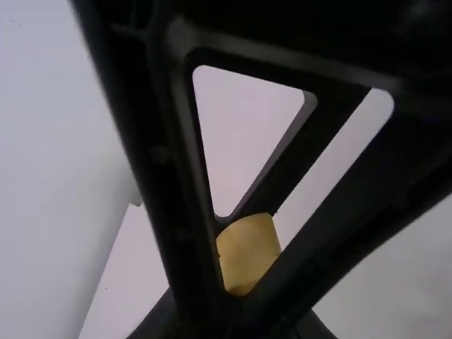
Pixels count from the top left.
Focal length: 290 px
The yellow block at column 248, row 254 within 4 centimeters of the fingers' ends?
yes

